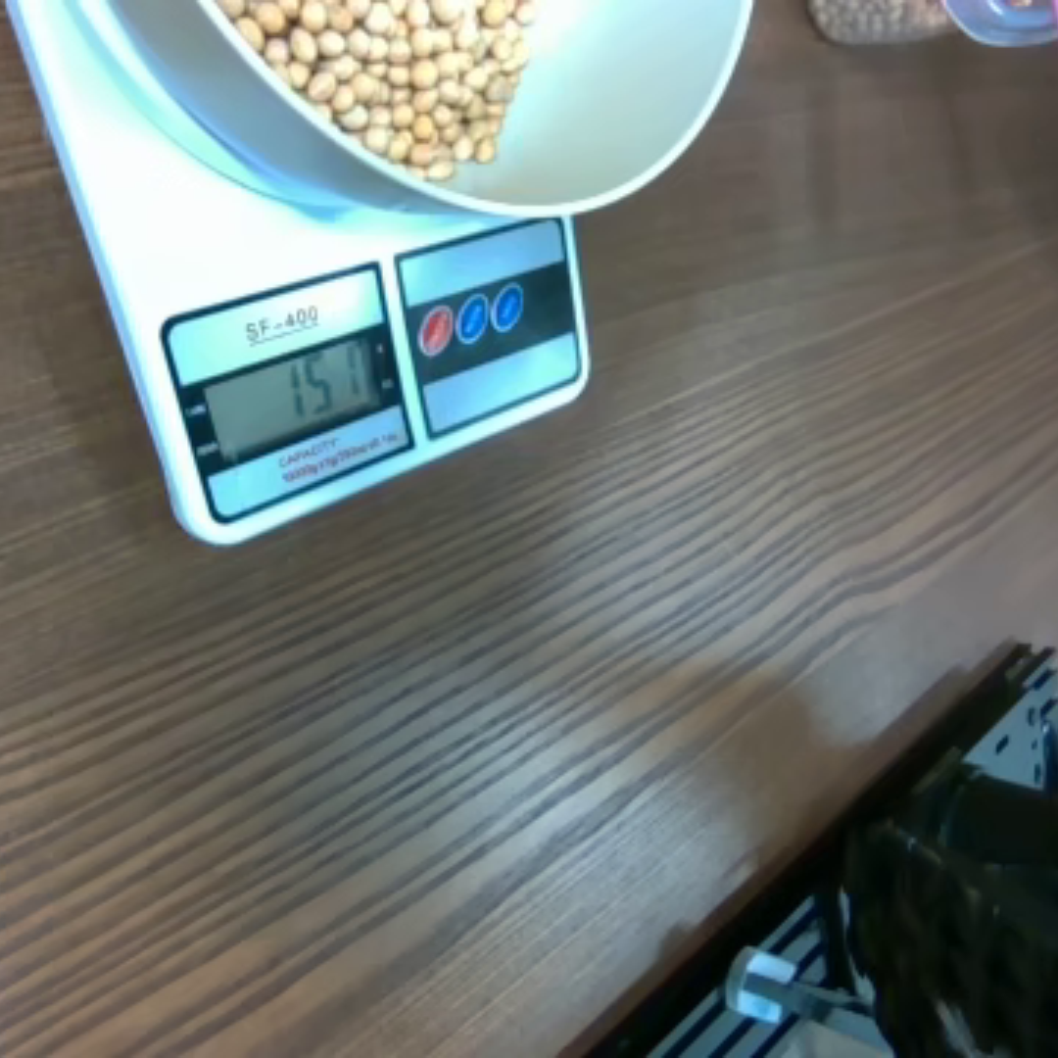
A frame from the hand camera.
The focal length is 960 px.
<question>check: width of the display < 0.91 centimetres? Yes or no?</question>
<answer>no</answer>
